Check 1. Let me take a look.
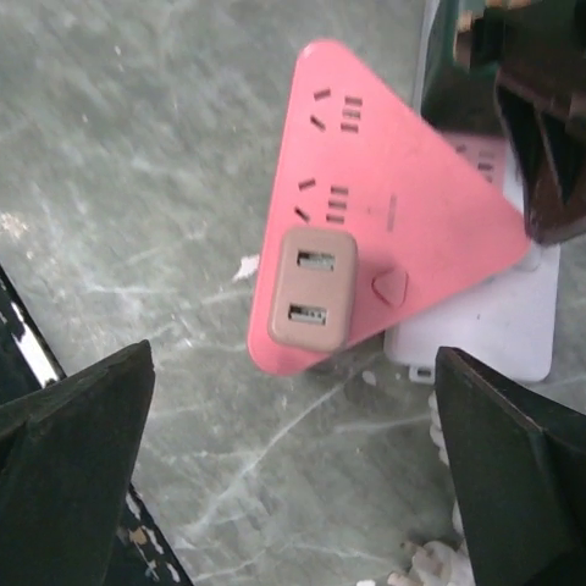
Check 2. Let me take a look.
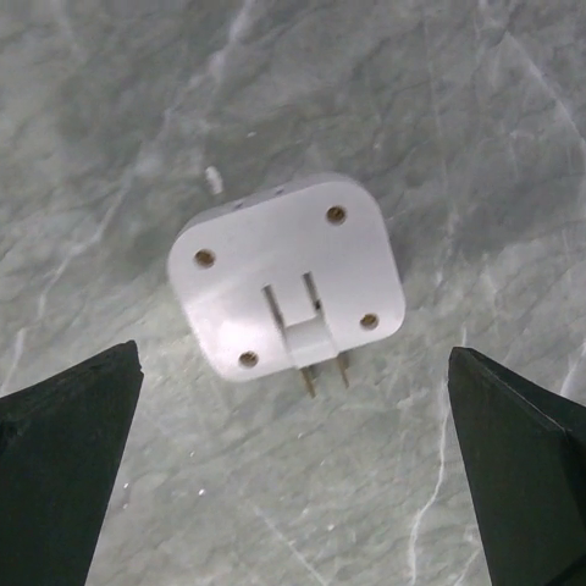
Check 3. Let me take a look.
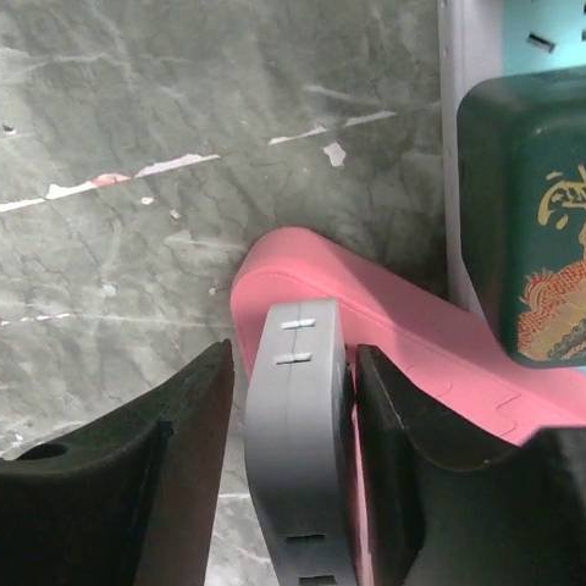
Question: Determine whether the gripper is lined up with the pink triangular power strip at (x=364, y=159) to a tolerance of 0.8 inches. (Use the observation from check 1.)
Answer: no

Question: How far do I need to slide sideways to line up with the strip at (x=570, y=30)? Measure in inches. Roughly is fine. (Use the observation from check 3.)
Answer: 3 inches to the right

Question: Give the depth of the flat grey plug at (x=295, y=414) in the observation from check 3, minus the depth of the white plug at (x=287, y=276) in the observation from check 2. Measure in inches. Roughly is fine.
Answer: -2 inches

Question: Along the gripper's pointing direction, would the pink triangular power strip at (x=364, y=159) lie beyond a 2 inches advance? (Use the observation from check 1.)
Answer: yes

